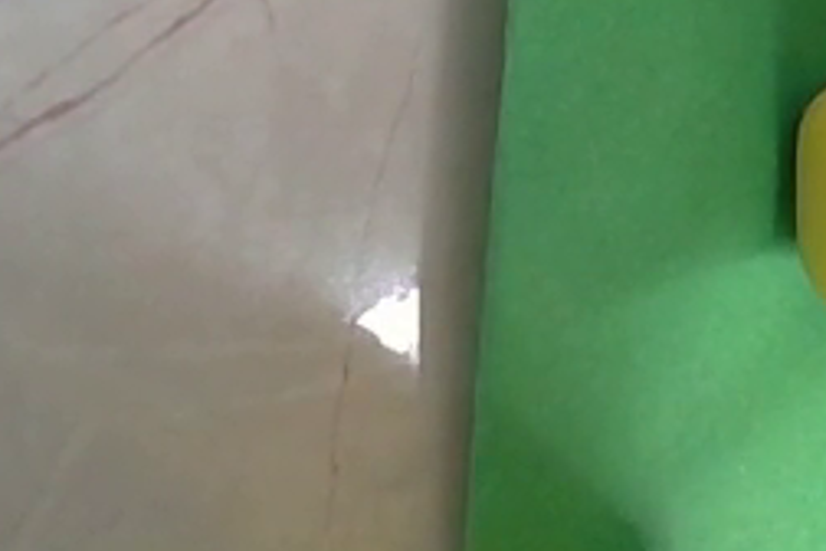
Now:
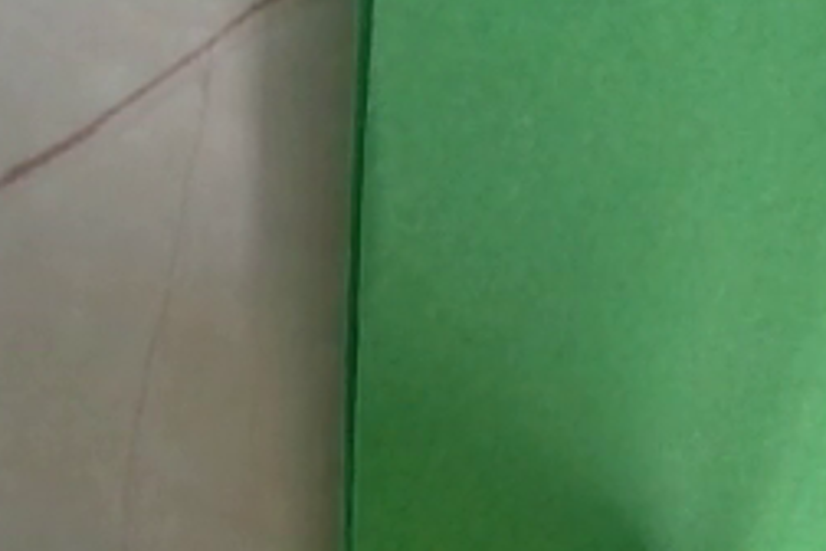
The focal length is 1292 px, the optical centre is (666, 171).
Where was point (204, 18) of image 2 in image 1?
out of view
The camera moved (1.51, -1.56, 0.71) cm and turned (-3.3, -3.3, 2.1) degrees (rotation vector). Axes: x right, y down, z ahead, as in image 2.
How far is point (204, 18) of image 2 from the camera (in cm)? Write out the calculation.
Match in image 1: out of view, so can't triangulate
Estimated depth ~ 6.4 cm
